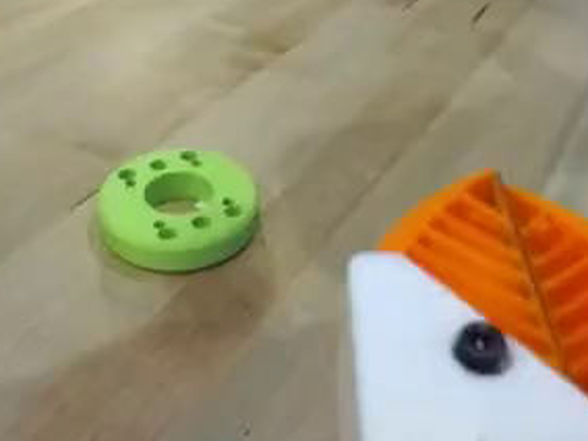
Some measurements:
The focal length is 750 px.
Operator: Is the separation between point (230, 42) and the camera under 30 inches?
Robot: Yes.
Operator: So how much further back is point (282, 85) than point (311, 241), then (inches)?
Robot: 5.1
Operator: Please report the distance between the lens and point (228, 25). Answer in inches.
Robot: 24.8
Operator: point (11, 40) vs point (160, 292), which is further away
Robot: point (11, 40)
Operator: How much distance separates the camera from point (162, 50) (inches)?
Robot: 23.1
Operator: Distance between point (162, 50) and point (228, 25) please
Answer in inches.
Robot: 2.8
